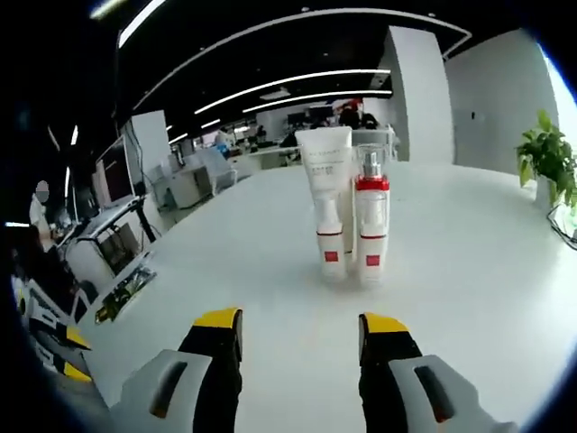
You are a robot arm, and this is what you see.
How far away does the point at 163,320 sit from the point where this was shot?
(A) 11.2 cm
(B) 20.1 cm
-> (B) 20.1 cm
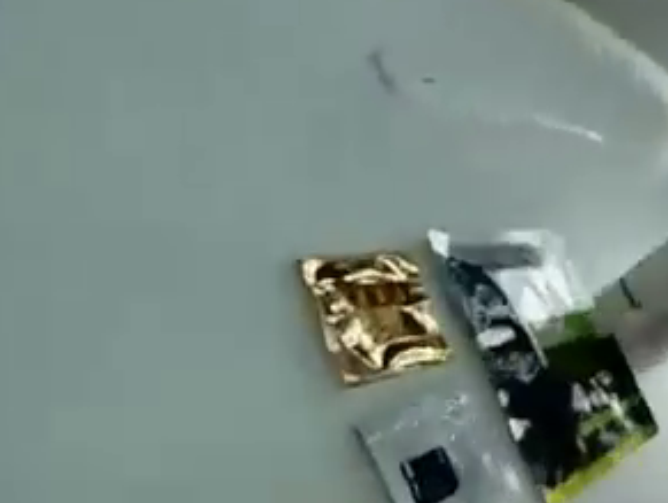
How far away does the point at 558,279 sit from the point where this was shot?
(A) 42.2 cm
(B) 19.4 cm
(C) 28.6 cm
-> (C) 28.6 cm
